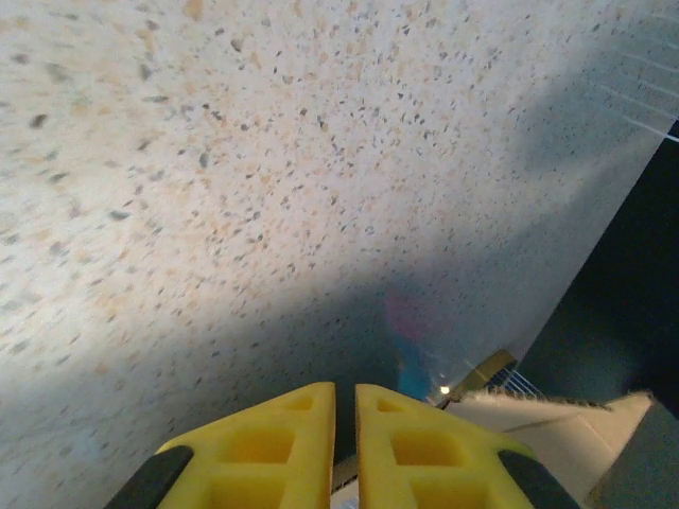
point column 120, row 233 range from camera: 0.108 metres
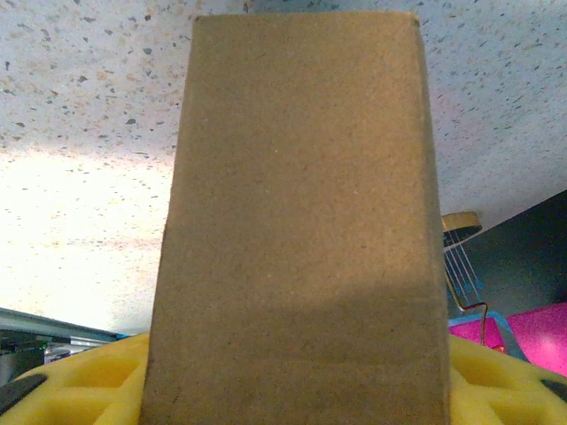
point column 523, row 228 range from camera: 0.554 metres
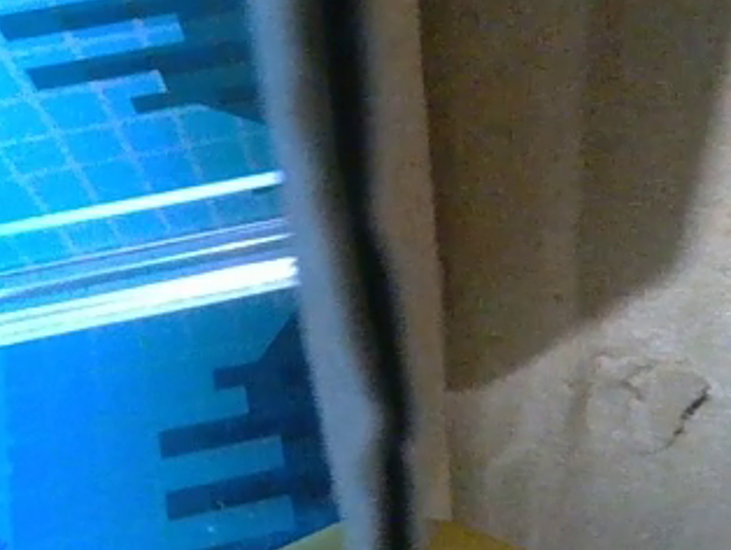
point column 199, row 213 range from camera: 0.648 metres
